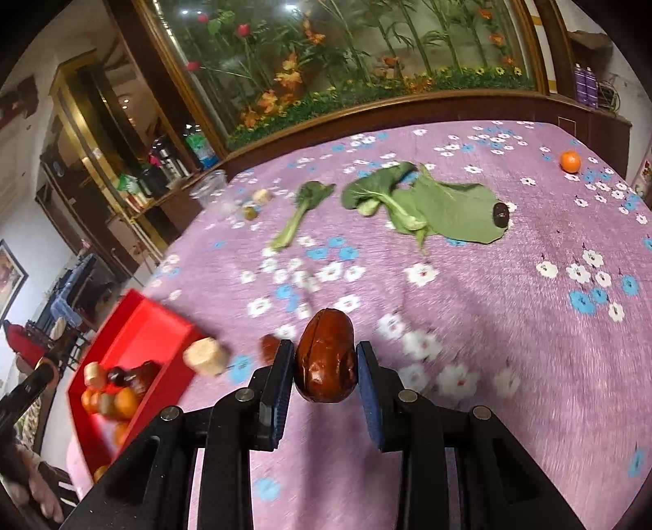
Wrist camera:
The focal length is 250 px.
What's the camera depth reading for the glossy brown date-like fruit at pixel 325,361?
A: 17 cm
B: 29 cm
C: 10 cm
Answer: C: 10 cm
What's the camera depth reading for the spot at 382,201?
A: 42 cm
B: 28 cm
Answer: B: 28 cm
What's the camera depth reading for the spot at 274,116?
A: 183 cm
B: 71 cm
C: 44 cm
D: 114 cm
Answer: D: 114 cm
